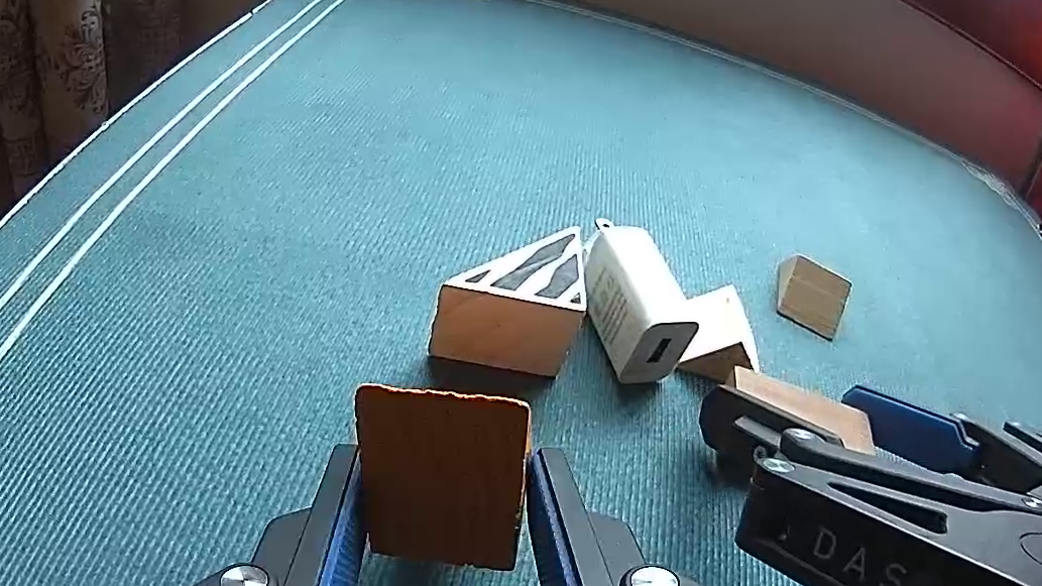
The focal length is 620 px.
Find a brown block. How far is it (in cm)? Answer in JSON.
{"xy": [440, 457], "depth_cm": 10.3}
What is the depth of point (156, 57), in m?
0.614
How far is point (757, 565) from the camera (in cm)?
14.8
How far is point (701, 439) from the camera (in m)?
0.179
